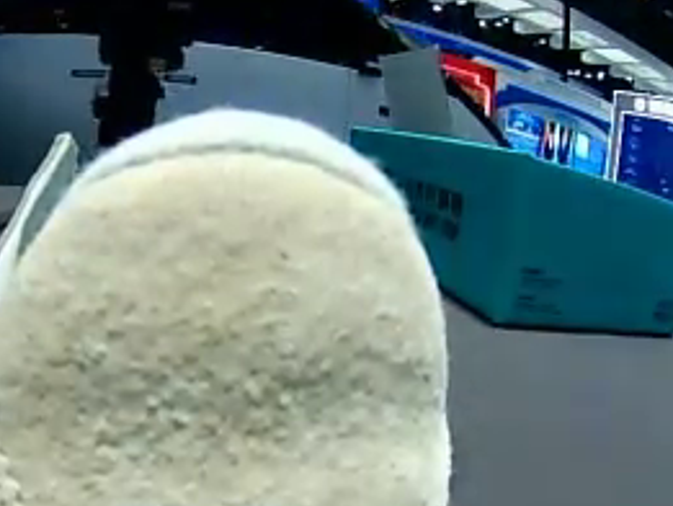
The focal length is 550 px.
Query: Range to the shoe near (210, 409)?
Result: It's 0.05m away.
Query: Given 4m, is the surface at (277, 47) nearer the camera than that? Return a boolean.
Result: True
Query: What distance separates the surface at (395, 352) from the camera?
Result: About 0.06m from the camera.
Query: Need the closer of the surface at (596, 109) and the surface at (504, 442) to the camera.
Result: The surface at (504, 442) is nearer the lens.
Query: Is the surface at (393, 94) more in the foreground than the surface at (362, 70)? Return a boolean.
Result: True
